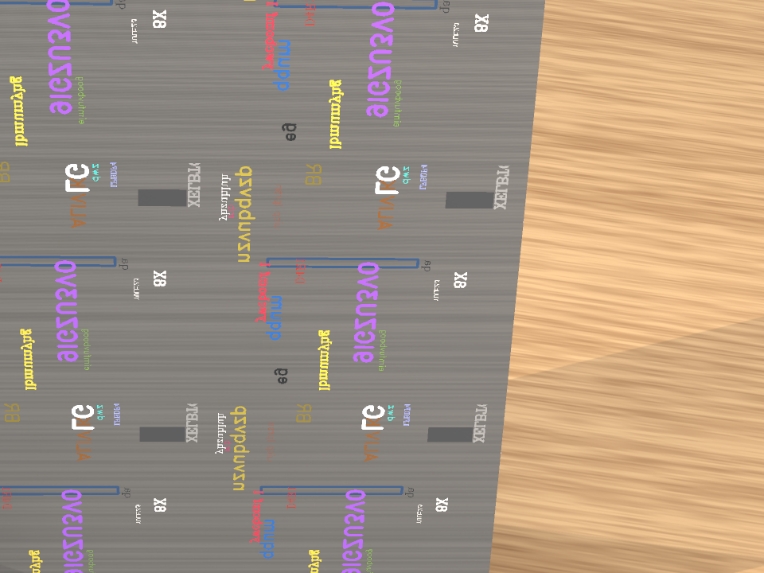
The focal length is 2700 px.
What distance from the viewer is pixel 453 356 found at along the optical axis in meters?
0.84

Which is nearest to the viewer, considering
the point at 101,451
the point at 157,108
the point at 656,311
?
the point at 157,108

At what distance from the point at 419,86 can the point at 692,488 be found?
0.844 ft

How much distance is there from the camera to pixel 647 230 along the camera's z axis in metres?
1.10

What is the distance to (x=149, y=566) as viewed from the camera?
0.89 meters

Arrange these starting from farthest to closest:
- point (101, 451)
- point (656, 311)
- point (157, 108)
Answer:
point (656, 311)
point (101, 451)
point (157, 108)

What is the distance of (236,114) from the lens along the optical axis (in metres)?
0.78

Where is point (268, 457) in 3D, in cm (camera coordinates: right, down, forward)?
(-3.6, 5.4, 86.1)

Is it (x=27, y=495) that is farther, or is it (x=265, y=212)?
(x=27, y=495)

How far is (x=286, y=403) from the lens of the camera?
2.784 feet

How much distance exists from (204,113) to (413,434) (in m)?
0.14

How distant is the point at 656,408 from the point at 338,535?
0.582 feet

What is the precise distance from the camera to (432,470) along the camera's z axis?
869 mm

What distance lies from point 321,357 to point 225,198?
0.221 ft

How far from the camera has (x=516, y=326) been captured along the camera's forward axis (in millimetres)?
1048

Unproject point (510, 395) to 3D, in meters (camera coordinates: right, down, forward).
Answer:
(0.048, 0.041, 1.014)

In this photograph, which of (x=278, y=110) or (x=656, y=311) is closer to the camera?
(x=278, y=110)

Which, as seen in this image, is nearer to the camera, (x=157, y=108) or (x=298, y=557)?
(x=157, y=108)

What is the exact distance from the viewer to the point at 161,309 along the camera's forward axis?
82.3cm

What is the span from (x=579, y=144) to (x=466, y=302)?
0.34m

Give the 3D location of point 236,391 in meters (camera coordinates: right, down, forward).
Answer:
(-0.045, 0.033, 0.844)

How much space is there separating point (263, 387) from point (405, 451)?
5.3 centimetres

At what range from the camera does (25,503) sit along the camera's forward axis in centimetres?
86.7
